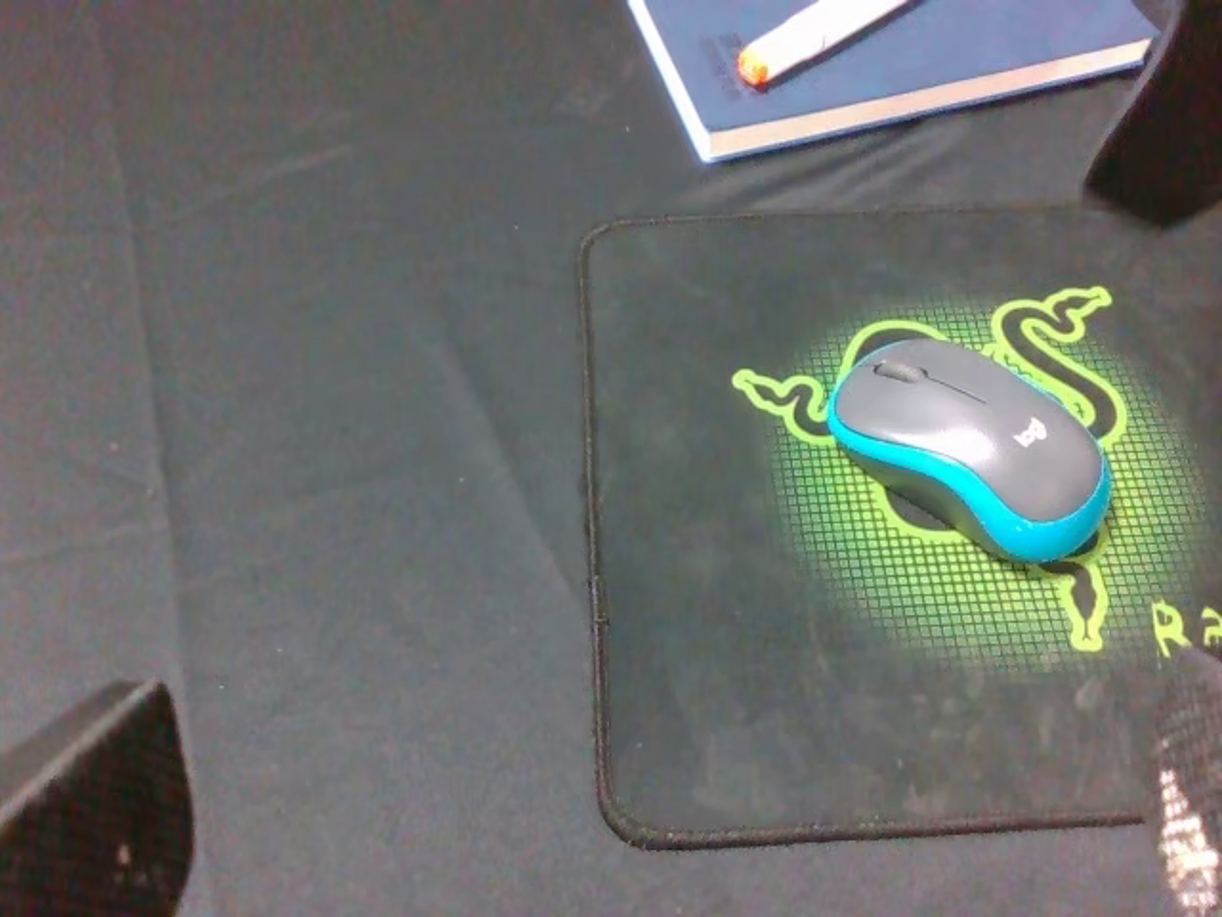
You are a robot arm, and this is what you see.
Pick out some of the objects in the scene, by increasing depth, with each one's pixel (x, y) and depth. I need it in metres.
1. blue and gray computer mouse: [948, 428]; 0.367 m
2. black green mouse pad: [787, 648]; 0.368 m
3. blue book: [930, 56]; 0.498 m

